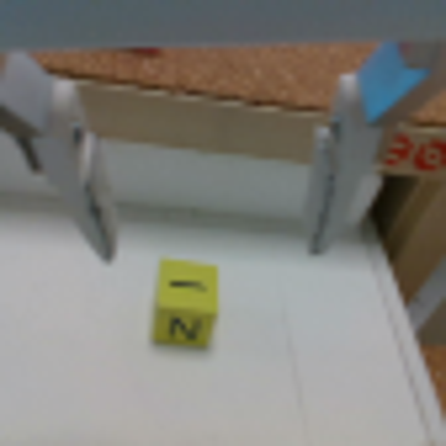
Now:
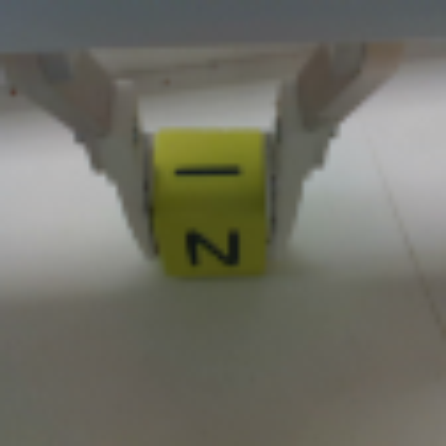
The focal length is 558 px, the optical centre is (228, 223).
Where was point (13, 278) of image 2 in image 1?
[59, 321]
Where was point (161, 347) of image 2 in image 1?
[142, 376]
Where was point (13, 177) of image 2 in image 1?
[64, 259]
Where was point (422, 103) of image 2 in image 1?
[311, 265]
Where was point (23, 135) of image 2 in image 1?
[73, 233]
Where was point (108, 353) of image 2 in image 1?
[111, 374]
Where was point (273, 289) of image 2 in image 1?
[209, 355]
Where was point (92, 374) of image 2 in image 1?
[101, 384]
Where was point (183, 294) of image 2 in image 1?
[158, 349]
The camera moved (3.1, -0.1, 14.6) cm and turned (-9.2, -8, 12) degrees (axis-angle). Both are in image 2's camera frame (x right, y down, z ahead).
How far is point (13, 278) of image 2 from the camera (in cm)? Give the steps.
Same point in image 1: (59, 321)
Lens distortion: small
Corrected for the turn = (59, 321) rotated by (9.2, 8, -12) degrees = (157, 253)
Disparity in x = 157 − 13 = 144 px
Pixels from centre = 157 − 228 = -71 px
Depth = (focal length × move right − pixels from centre × move ahead) ÷ disparity = (558 × 3.1 − (-71) × 14.6) ÷ 144 = (1729.8 − (-1036.6)) ÷ 144 = 2766.4 ÷ 144 = 19.2 cm
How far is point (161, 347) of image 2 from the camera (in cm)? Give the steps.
Same point in image 1: (142, 376)
Lens distortion: small
Corrected for the turn = (142, 376) rotated by (9.2, 8, -12) degrees = (245, 288)
Disparity in x = 245 − 161 = 84 px
Pixels from centre = 245 − 228 = 17 px
Depth = (focal length × move right − pixels from centre × move ahead) ÷ disparity = (558 × 3.1 − 17 × 14.6) ÷ 84 = (1729.8 − 248.2) ÷ 84 = 1481.6 ÷ 84 = 17.6 cm
